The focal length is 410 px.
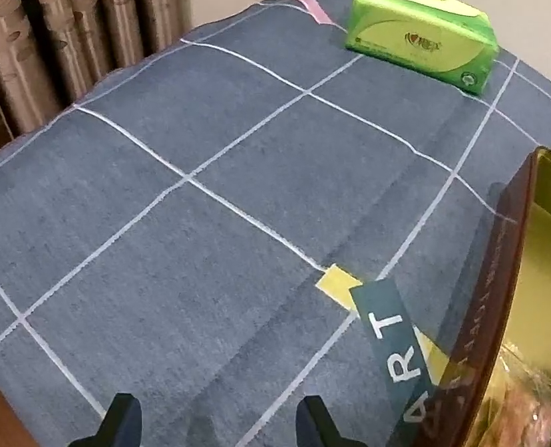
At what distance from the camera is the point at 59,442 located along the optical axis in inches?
5.80

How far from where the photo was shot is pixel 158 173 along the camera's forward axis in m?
0.246

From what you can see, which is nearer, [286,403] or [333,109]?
[286,403]

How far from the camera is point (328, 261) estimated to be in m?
0.218

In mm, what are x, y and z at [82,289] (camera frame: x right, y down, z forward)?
(-100, 33, 195)

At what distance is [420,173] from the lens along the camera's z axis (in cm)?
26.8

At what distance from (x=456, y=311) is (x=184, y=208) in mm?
164

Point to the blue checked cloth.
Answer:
(158, 233)

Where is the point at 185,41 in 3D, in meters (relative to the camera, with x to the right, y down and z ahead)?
(-0.077, -0.174, 0.353)

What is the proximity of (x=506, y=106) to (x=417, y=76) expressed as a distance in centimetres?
9.6

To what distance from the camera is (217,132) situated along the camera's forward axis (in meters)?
0.273

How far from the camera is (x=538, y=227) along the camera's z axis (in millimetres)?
256

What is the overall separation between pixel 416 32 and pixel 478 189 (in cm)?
15.4

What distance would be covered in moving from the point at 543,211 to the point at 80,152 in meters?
0.336

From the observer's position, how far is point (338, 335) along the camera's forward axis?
0.632 ft

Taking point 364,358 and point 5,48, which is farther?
point 5,48

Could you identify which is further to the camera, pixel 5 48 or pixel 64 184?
pixel 5 48

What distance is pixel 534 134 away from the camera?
32.9 cm
